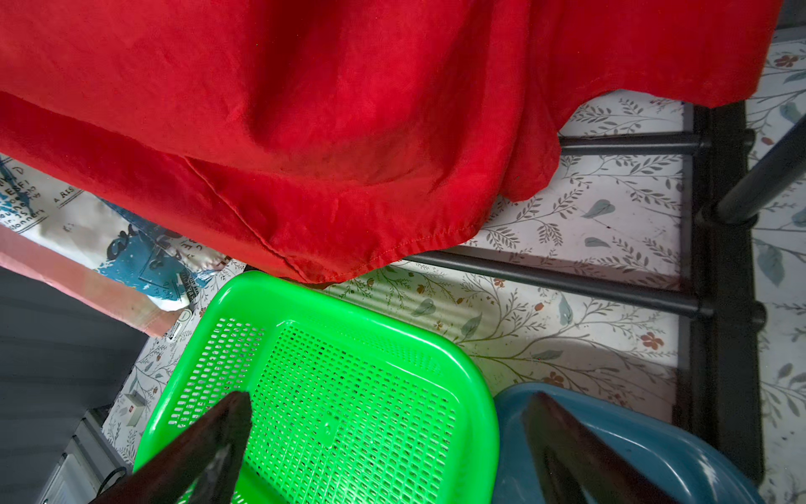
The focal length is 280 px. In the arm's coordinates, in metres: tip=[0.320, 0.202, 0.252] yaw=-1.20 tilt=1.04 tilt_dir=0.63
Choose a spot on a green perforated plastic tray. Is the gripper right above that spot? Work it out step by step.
Green perforated plastic tray: at (376, 426)
Where the gripper would land: (470, 416)
Gap right in the image ≈ -0.123 m
Gap up in the image ≈ -0.008 m
Image right, in the arm's axes = (cos(yaw), sin(yaw)) = (cos(-1.20), sin(-1.20)) = (0.362, -0.932)
Image up, in the arm's axes = (-sin(yaw), cos(yaw)) = (0.932, 0.362)
Move = gap right · image right + gap up · image up = -0.123 · (0.362, -0.932) + (-0.008) · (0.932, 0.362) = (-0.052, 0.112) m
New position = tip + move = (0.320, 0.202) + (-0.052, 0.112) = (0.268, 0.314) m
Distance to move = √((-0.052)² + 0.112²) = 0.123 m
Lined up (within 0.02 m)? 0.123 ≥ 0.02, so no
